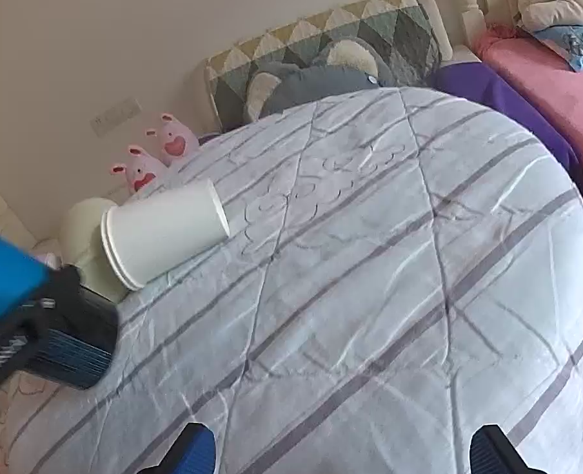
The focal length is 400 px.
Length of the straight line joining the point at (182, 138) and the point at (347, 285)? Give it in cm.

My estimate is 96 cm.

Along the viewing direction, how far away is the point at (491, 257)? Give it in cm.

About 19 cm from the camera.

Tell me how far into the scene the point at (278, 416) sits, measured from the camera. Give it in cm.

Close to 17 cm.

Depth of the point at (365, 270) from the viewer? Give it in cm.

Its depth is about 22 cm.

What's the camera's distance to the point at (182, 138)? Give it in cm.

The camera is 106 cm from the point at (182, 138).

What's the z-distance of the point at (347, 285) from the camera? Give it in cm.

Looks like 22 cm.

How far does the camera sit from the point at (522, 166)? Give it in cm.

Roughly 24 cm from the viewpoint.

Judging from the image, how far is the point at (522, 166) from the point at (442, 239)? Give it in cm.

About 9 cm, straight-line.

